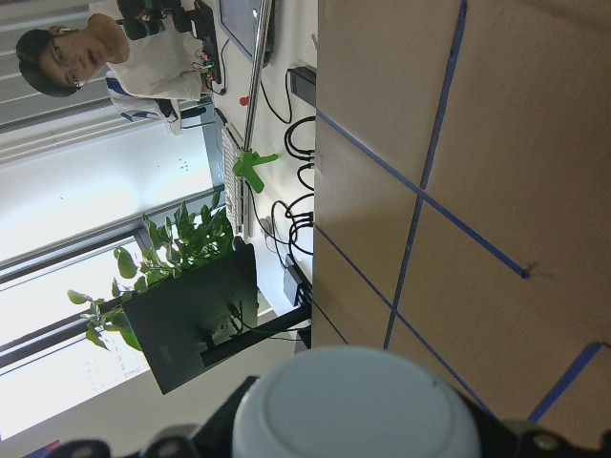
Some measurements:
Which is nearer in depth, the spot at pixel <477, 33> or the spot at pixel <231, 156>? -> Pretty sure it's the spot at pixel <477, 33>.
Which is nearer in depth, the spot at pixel <513, 226> or the spot at pixel <414, 180>? -> Pretty sure it's the spot at pixel <513, 226>.
Which is nearer in depth, the spot at pixel <505, 281> or the spot at pixel <507, 141>? -> Pretty sure it's the spot at pixel <507, 141>.
What is the distance between the camera and the spot at pixel <469, 54>, in centimeters? -> 41.5cm or so.
